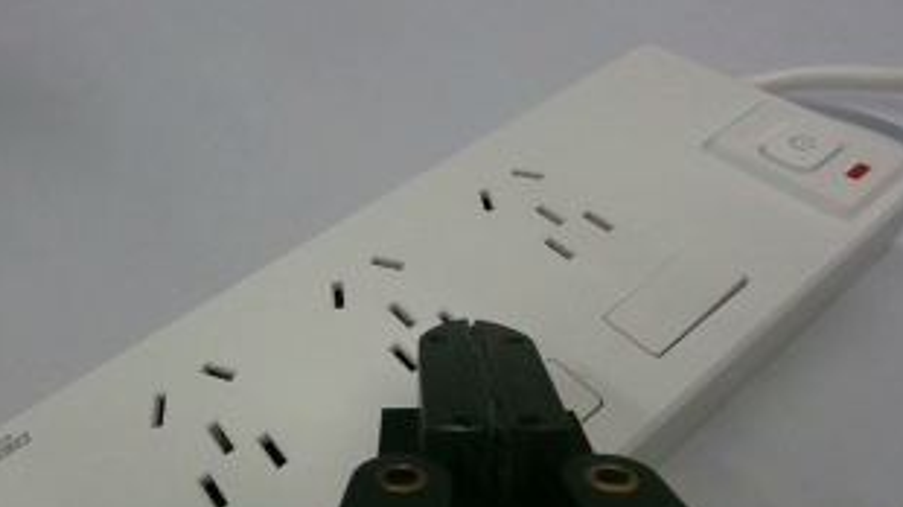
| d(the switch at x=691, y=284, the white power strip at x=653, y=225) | 0.7 in |
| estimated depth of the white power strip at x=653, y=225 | 5.6 in |
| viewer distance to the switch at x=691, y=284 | 5.1 in |
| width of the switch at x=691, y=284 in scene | 0.5 in |
